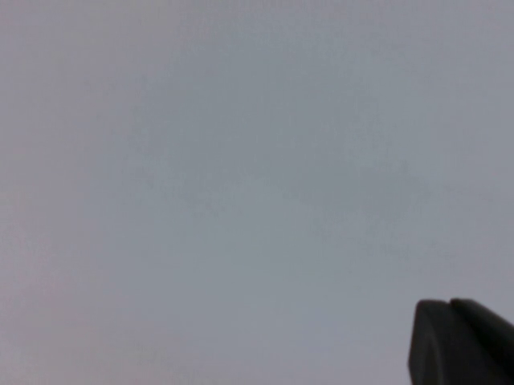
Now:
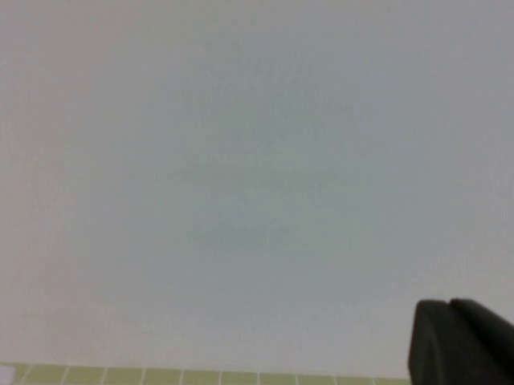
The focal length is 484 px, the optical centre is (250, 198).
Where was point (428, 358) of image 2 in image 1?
on the gripper
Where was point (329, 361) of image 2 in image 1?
out of view
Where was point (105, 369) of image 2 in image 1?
out of view
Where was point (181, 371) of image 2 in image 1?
out of view
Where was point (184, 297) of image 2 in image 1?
out of view
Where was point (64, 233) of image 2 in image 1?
out of view
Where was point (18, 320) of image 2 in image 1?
out of view
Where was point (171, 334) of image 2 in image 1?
out of view
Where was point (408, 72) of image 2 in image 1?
out of view
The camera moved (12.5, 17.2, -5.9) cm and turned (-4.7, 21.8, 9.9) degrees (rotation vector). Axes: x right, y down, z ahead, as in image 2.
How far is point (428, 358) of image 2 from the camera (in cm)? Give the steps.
Match in image 1: it moves with the camera, so can't triangulate
Depth by eye ≈ 9.9 cm
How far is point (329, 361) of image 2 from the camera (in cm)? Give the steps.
Match in image 1: out of view, so can't triangulate
Depth by eye ≈ 59.9 cm
